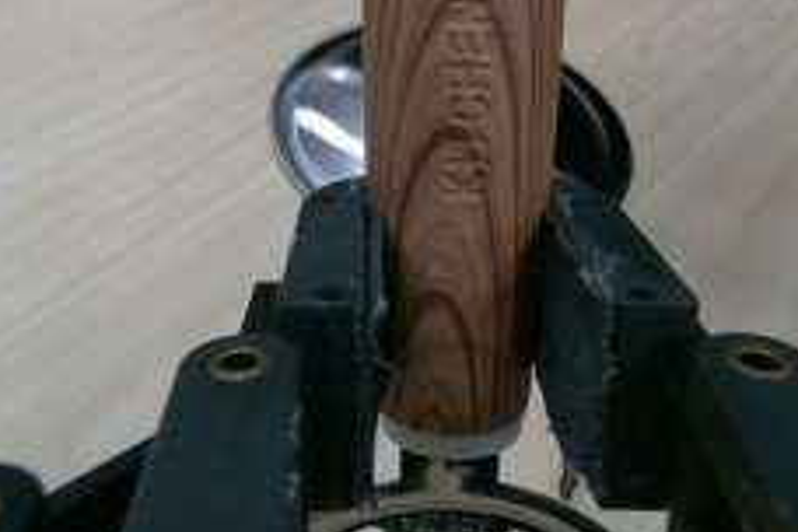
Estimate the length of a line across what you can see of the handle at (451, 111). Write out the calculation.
True span ≈ 2.3 cm
Endpoints: (368, 110), (553, 114)
Apparent span = sqrt((553 - 368)^2 + (114 - 110)^2) = 185 px
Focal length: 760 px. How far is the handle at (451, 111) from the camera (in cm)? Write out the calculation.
Depth = focal length * true span / apparent span = 760 * 2.3 / 185 = 9.4 cm
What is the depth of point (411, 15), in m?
0.09
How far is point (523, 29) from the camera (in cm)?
8.8
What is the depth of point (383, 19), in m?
0.09
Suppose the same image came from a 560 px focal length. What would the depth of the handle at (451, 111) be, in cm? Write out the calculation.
Depth = focal length * true span / apparent span = 560 * 2.3 / 185 = 7.0 cm
